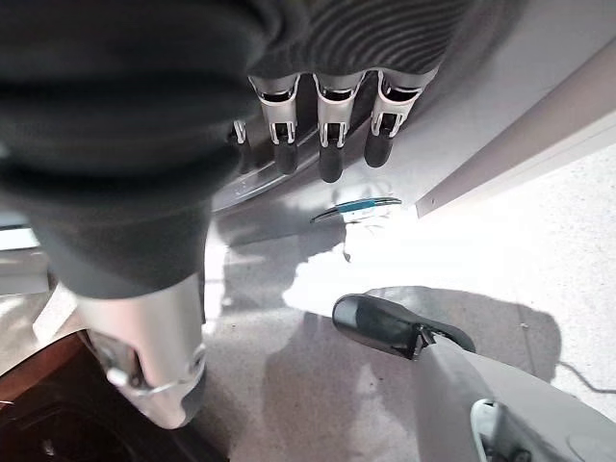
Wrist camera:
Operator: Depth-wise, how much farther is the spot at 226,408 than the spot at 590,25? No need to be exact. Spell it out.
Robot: Forty-five centimetres
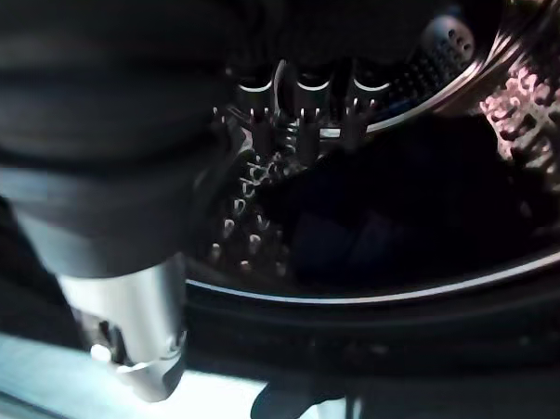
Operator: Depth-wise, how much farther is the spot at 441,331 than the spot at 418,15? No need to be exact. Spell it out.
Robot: Five centimetres
